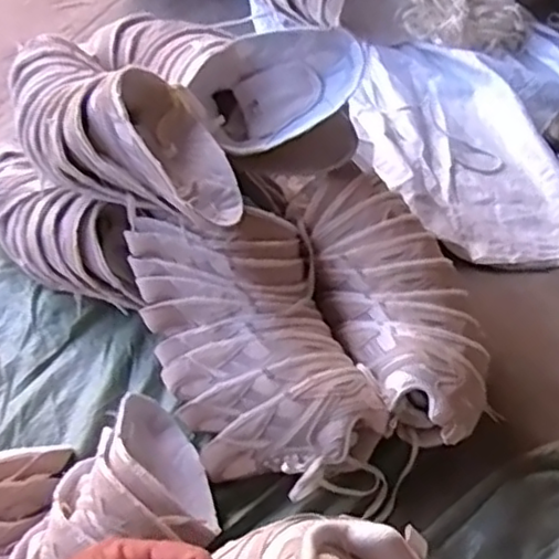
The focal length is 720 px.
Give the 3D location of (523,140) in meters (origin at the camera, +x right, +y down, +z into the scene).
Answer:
(0.444, -0.253, 1.300)

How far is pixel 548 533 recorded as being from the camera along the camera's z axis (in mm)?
826

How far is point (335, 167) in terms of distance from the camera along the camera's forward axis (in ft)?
3.214

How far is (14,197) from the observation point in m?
1.088

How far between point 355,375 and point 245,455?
16.1 centimetres

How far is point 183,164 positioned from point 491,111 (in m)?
0.704

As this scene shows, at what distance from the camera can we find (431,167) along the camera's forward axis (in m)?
1.294

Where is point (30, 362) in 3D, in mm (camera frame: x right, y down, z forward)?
(-354, 119, 1048)

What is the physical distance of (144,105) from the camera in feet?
3.131

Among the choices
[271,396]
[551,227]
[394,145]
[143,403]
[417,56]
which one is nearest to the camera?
[271,396]

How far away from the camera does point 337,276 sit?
940 millimetres

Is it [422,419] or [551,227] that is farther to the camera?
[551,227]

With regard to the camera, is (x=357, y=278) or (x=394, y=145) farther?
(x=394, y=145)

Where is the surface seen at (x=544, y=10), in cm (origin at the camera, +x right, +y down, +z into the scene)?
(64.5, -65.5, 174.6)

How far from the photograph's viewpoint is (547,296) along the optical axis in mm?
1076

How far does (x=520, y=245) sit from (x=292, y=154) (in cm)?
43.3

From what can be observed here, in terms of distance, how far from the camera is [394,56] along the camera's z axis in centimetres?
150.0

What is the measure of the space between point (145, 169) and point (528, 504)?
0.600 meters

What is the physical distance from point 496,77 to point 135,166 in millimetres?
835

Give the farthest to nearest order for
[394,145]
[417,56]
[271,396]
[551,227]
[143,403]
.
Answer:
1. [417,56]
2. [394,145]
3. [551,227]
4. [143,403]
5. [271,396]

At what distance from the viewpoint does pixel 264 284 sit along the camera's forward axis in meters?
0.920

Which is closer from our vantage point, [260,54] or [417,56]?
[260,54]

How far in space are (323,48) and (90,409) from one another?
22.41 inches
